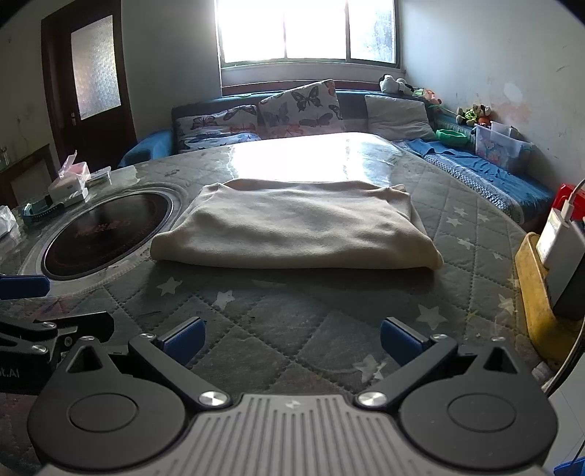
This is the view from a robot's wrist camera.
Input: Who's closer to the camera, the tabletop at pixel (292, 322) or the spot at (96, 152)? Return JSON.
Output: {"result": "tabletop at pixel (292, 322)"}
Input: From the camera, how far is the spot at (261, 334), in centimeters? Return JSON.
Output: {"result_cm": 19.2}
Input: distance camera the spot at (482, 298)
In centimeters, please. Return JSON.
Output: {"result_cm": 20.3}
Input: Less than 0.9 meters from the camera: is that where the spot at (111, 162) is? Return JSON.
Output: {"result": false}
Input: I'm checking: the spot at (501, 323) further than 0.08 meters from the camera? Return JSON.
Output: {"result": true}
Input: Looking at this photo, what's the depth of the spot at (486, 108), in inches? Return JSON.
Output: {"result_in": 62.3}
